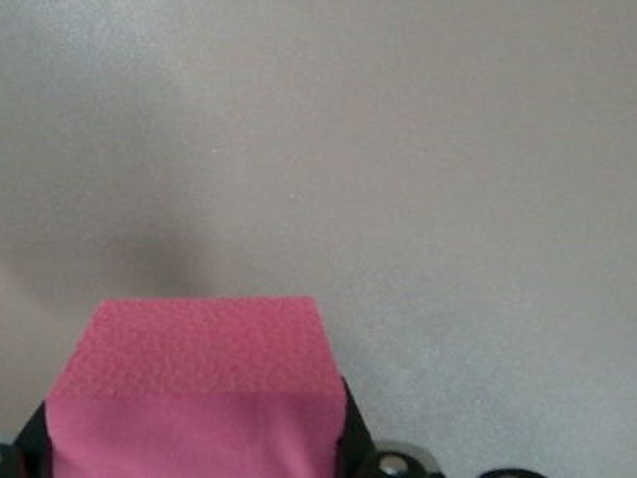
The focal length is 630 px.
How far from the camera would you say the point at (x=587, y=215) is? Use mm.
The point at (x=587, y=215) sits about 283 mm away.
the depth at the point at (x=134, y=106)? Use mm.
Maybe 243 mm.
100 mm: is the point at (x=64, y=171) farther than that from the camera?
yes
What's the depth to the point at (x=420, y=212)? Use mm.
Roughly 270 mm from the viewpoint.
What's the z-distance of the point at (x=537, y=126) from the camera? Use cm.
27.3 cm or so.
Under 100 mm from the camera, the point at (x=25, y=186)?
no
